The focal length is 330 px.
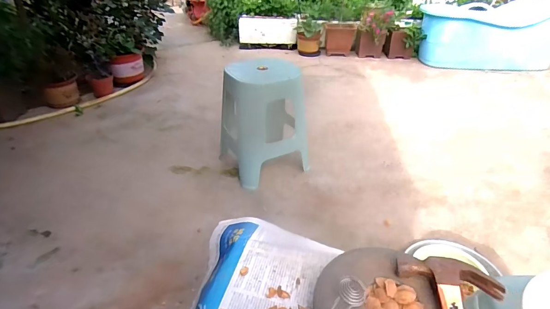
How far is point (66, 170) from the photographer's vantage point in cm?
146.2

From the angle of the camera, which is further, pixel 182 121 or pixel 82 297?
pixel 182 121

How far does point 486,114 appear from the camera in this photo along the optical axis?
6.913ft

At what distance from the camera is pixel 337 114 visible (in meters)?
1.972

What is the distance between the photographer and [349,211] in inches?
51.32

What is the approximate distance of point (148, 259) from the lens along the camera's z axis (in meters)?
1.156

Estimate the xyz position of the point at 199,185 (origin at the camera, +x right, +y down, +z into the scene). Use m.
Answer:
(-0.332, 0.134, 1.436)

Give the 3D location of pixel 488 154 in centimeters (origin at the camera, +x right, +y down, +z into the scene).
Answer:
(107.9, 0.1, 165.5)

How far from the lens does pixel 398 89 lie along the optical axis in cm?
237.0

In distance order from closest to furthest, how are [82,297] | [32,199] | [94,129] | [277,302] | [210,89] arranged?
[277,302]
[82,297]
[32,199]
[94,129]
[210,89]

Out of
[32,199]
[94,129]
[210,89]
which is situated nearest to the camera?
[32,199]

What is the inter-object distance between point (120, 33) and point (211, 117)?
0.856 metres

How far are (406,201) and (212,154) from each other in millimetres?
961

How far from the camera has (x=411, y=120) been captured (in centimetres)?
232.4

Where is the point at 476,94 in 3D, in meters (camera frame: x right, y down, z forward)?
(1.374, -0.410, 2.234)

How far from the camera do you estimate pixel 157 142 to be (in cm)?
166.3

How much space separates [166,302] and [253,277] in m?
0.570

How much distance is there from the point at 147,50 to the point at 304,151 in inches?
63.48

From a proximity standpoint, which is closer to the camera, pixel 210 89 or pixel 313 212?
pixel 313 212

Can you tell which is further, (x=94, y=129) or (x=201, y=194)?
(x=94, y=129)

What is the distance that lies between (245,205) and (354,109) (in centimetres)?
105.2

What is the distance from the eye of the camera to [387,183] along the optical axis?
1.432 m

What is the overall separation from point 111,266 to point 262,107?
0.801 metres
